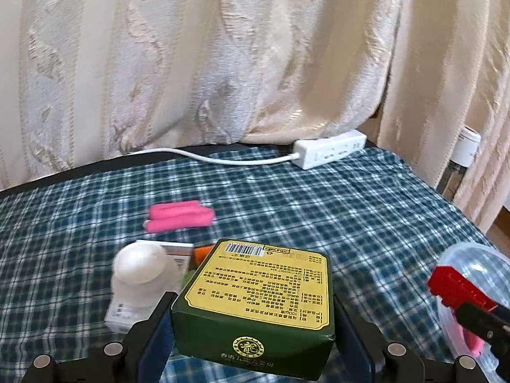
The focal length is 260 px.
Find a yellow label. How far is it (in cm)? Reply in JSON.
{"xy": [260, 292], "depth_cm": 10.1}
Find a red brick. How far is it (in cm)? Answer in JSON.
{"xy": [457, 285], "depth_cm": 15.5}
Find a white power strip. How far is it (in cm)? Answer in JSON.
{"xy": [330, 148], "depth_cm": 44.5}
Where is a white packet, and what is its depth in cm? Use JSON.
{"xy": [140, 264], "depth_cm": 21.3}
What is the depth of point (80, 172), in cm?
39.5
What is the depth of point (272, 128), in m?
0.461
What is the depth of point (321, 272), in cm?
11.6
